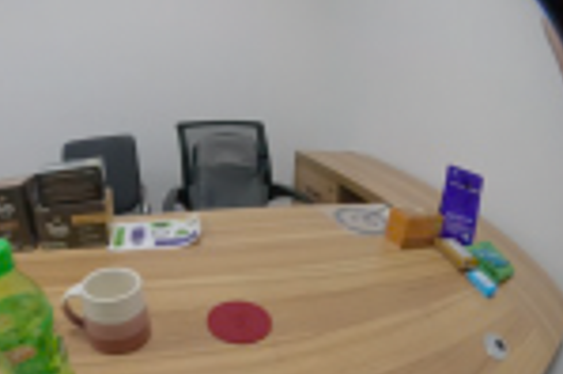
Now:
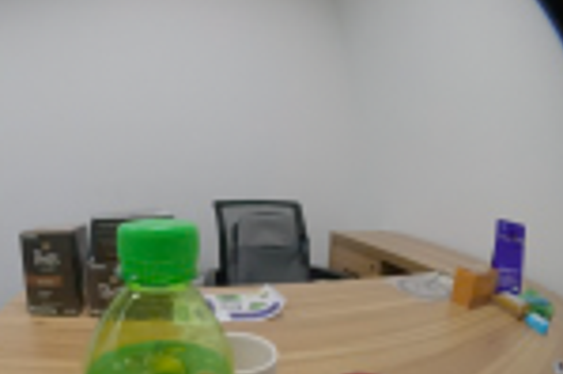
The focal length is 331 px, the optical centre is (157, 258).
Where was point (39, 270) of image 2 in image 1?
[0, 217]
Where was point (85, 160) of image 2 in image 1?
[54, 92]
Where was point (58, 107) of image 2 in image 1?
[25, 46]
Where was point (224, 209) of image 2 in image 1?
[187, 130]
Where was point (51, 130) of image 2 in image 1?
[19, 68]
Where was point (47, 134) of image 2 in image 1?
[16, 72]
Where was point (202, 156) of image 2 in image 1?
[167, 79]
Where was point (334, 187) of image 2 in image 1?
[304, 106]
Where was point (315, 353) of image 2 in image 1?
[212, 279]
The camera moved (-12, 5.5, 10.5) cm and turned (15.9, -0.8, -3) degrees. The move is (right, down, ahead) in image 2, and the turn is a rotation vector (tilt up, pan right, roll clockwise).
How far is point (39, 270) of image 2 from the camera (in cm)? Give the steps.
In image 1: (0, 217)
Lens distortion: too large to triangulate
Estimated depth ≈ 53.1 cm
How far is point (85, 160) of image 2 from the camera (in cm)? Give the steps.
In image 1: (54, 92)
Lens distortion: too large to triangulate
Estimated depth ≈ 168.6 cm
